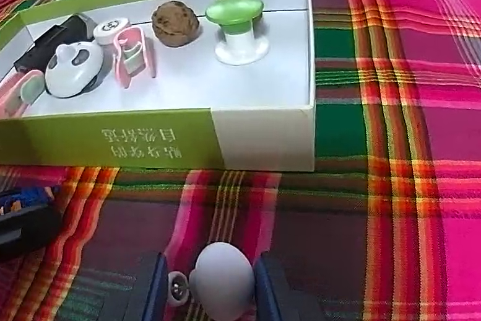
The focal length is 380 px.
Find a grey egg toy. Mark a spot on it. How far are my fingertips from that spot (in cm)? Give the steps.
Where the fingertips would meet: pixel (209, 271), depth ≈ 12.9 cm
Grey egg toy: pixel (225, 287), depth ≈ 11.2 cm
Ahead = object depth − fingertip depth = 11.2 − 12.9 = -1.7 cm
Right of the fingertips ≈ 0.5 cm
Down from the fingertips ≈ 0.0 cm
Straight-line distance = √(ahead² + right² + down²) = √((-1.7)² + 0.5² + 0.0²) = 1.8 cm
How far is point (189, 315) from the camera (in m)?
0.13
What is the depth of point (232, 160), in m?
0.16
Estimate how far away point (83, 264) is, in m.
0.15
